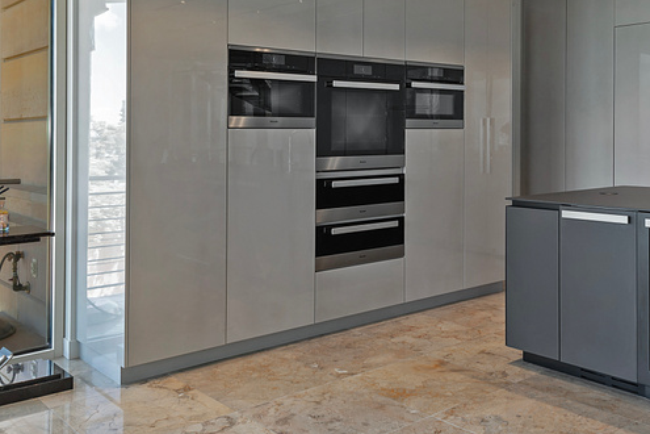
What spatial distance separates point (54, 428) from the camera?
3174mm

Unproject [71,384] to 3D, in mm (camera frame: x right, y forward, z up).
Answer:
(-1215, 3621, -790)

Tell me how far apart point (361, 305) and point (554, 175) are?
2.41 metres

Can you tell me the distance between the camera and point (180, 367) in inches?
152

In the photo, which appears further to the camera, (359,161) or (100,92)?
(359,161)

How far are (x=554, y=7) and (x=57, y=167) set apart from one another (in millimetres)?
4195

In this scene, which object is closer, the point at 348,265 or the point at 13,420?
the point at 13,420

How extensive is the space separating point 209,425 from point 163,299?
2.54 ft

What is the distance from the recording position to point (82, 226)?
12.7 feet

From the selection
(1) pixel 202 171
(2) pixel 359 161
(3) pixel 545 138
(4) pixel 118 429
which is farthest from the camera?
(3) pixel 545 138

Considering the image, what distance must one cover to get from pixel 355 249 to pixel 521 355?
1173 mm

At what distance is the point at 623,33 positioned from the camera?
17.6 feet

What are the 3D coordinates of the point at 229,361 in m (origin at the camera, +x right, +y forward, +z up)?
(-0.51, 4.00, -0.76)

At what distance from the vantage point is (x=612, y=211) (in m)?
3.27

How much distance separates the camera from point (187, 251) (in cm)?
373

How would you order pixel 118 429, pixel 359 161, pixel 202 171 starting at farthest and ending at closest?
pixel 359 161 → pixel 202 171 → pixel 118 429

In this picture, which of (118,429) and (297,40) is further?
(297,40)

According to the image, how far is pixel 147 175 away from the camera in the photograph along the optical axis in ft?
11.6

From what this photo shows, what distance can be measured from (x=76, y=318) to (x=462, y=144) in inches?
109

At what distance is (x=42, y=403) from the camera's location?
137 inches

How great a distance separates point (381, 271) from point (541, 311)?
127 cm

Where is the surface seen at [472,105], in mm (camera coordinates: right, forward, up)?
(1077, 5090, 813)

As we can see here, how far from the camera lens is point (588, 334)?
3468 millimetres
